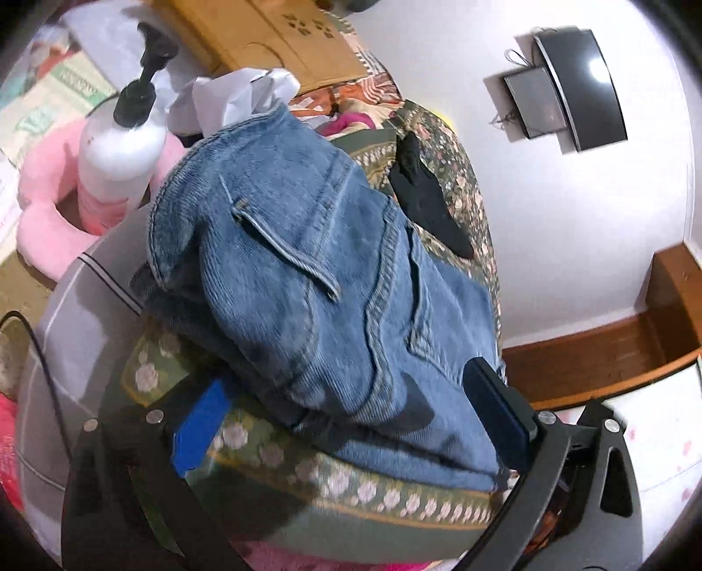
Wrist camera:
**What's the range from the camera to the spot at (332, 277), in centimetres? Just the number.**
11.2

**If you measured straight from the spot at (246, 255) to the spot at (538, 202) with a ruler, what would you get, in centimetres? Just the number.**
192.8

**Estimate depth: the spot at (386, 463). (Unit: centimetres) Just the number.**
11.1

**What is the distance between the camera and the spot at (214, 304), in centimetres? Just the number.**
7.0

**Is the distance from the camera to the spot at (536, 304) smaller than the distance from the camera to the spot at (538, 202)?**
Nope

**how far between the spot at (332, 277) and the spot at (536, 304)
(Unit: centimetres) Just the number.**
252.0

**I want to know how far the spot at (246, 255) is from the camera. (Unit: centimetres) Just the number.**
8.2

